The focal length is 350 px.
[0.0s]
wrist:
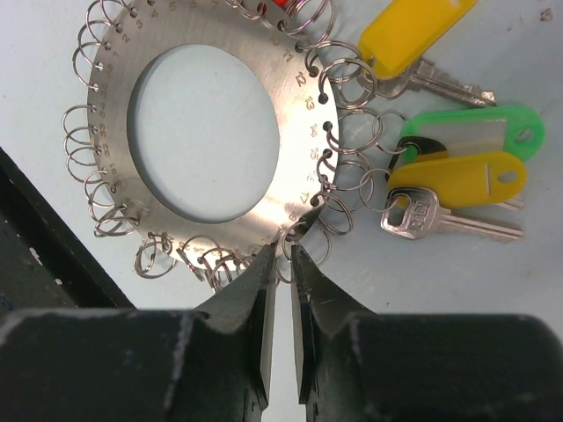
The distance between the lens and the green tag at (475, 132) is 128 mm.
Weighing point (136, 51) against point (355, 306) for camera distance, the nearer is point (355, 306).
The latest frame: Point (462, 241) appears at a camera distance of 143 mm.
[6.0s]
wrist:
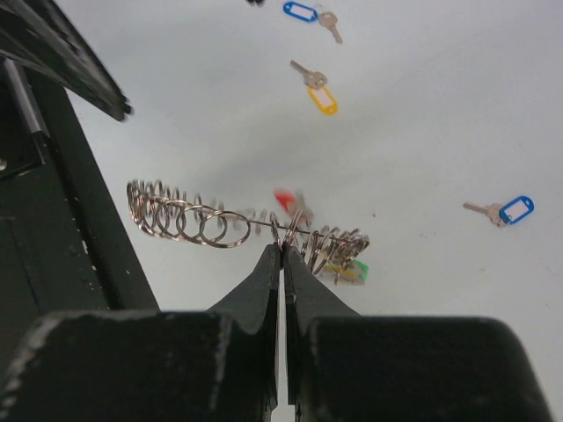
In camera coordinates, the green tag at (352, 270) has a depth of 367 mm.
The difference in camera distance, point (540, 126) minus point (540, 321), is 70 mm.
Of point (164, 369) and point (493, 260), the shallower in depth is point (164, 369).
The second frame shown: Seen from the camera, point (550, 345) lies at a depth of 359 mm.
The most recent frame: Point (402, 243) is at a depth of 378 mm.
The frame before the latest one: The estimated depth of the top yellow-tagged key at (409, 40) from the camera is 127 mm.
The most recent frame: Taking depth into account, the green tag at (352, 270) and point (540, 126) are 315 mm apart.
